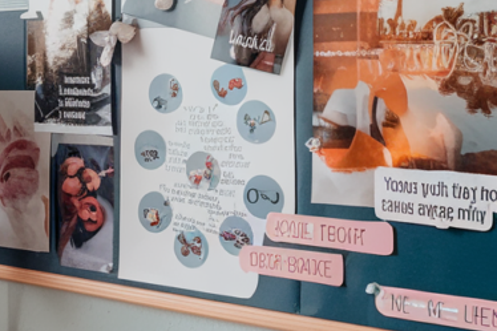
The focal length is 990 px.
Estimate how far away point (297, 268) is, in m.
1.321
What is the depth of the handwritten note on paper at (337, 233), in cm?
128.2
